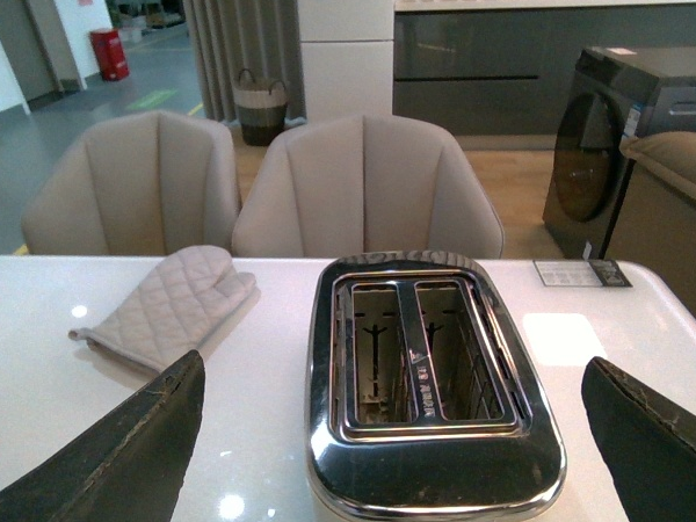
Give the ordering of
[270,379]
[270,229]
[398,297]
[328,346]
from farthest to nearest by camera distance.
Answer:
[270,229], [270,379], [398,297], [328,346]

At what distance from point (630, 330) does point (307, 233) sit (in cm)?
56.6

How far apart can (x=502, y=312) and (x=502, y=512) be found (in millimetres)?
161

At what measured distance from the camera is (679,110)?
59.68 inches

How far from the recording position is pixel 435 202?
89.4 cm

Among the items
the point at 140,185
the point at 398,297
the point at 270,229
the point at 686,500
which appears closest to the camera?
the point at 686,500

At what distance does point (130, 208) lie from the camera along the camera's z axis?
99.7 centimetres

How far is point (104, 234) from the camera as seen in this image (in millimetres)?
1016

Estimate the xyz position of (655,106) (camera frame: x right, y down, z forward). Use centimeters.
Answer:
(102.5, -51.6, 151.3)

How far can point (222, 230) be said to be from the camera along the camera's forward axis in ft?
2.905

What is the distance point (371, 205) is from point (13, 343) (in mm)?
621

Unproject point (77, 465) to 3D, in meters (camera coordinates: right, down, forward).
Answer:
(-0.039, 0.030, 0.066)

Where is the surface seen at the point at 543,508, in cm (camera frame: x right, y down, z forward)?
(10.2, 13.0, 23.6)

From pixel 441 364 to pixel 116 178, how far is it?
83.4 centimetres

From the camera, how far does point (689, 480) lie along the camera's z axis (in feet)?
0.233

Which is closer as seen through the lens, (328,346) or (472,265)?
(328,346)

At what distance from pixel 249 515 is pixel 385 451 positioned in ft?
0.761

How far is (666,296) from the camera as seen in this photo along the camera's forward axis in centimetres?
68.0

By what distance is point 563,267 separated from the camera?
0.743 metres

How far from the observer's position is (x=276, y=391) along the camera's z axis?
54.4 cm

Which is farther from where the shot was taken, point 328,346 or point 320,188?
point 320,188

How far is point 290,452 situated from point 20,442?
0.288 metres

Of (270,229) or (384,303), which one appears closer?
(384,303)
